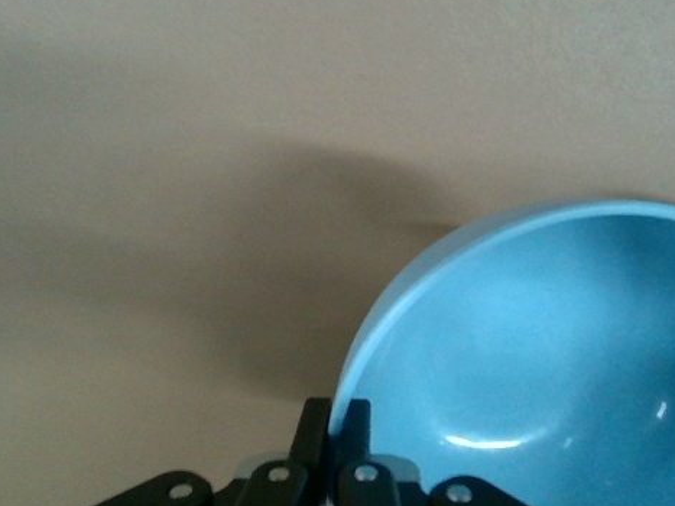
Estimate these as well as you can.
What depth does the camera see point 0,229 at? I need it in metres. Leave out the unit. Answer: 0.277
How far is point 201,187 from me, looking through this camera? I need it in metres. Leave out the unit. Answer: 0.269
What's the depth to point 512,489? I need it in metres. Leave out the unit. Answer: 0.187
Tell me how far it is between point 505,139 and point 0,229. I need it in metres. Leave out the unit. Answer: 0.245
